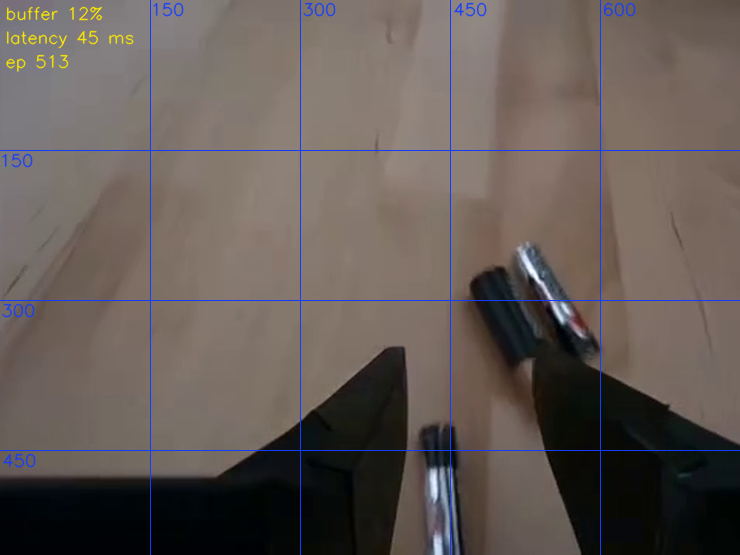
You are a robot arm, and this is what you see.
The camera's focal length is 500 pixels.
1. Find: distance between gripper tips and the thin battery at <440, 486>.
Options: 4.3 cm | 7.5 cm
4.3 cm
